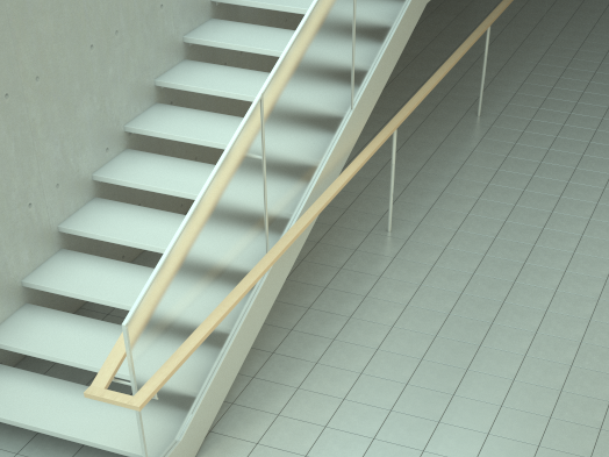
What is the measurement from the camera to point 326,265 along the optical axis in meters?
8.06

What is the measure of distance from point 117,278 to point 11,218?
72cm

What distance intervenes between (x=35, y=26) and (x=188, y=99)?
2037 millimetres

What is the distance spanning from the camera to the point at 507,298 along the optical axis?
763 centimetres

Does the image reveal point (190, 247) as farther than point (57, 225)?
No

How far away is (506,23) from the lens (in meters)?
13.5

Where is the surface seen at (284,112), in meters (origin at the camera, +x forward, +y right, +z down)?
(6.50, -0.12, -0.64)

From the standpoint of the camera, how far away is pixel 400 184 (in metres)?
9.40

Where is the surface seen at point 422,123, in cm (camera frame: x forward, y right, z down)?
(1064, 116, -95)

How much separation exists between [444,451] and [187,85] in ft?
11.5

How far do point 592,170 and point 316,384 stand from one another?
4250mm

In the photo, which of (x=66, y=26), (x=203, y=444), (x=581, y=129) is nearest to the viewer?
(x=203, y=444)

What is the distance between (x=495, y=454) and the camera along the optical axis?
19.5 ft

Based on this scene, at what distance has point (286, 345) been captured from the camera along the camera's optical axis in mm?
7035

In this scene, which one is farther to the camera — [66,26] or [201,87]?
[201,87]

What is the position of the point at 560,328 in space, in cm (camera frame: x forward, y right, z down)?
(724, 183, 66)

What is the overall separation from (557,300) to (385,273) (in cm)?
132

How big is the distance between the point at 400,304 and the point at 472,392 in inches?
47.1

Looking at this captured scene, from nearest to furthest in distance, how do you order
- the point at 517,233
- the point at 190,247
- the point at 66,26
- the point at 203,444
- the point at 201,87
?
the point at 190,247 < the point at 203,444 < the point at 66,26 < the point at 201,87 < the point at 517,233

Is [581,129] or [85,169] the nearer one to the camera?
[85,169]

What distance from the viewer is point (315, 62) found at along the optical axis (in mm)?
6852

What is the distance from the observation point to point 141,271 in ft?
22.7

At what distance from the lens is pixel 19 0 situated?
6.63 metres
